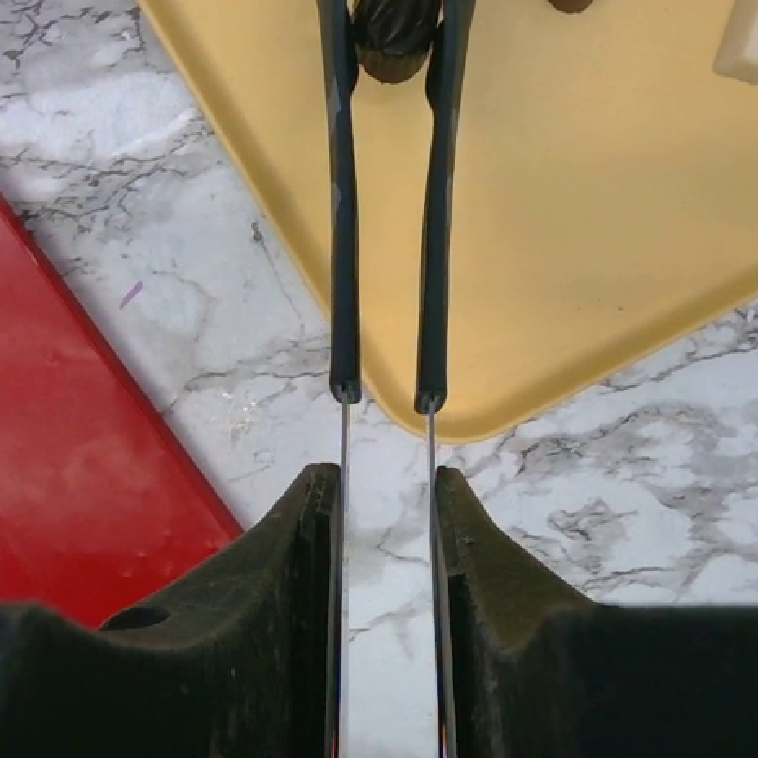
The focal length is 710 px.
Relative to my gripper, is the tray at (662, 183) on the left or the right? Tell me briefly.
Easy: right.
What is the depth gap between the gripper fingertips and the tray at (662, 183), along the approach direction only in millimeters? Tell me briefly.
Roughly 135 millimetres ahead of the tips.
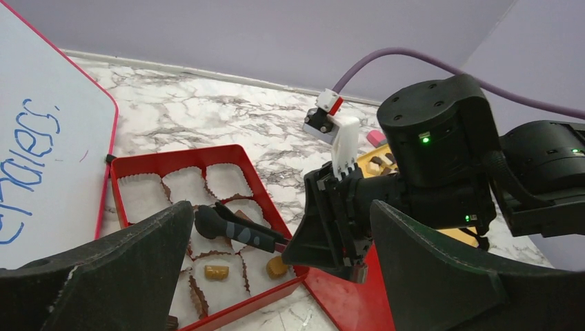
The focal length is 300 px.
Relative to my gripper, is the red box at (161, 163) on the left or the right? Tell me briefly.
Easy: left.
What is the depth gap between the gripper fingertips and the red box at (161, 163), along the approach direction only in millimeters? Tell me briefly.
Roughly 222 millimetres ahead of the tips.
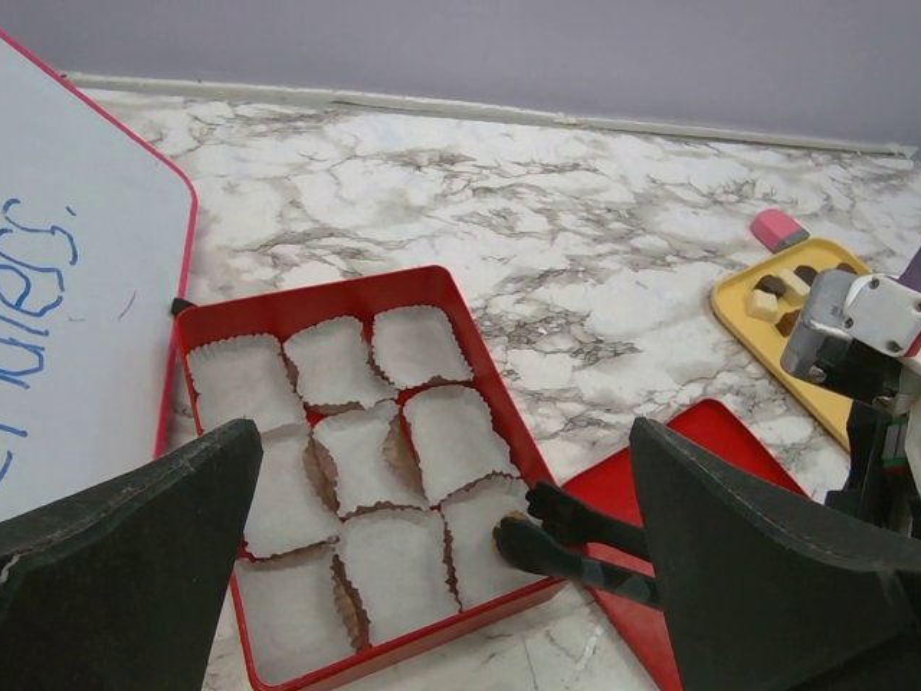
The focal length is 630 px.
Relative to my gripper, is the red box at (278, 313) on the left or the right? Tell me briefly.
Easy: left.
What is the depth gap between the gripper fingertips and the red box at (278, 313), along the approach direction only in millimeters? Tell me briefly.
Roughly 236 millimetres ahead of the tips.
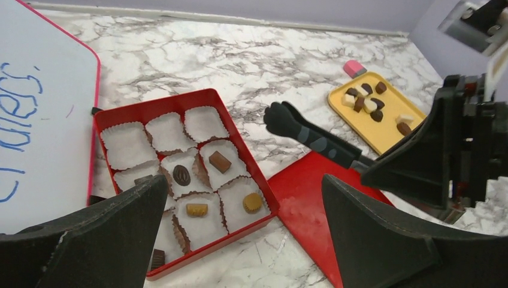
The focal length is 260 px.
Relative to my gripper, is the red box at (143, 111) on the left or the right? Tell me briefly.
Easy: left.
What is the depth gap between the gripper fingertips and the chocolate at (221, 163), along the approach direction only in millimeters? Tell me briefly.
Roughly 178 millimetres ahead of the tips.
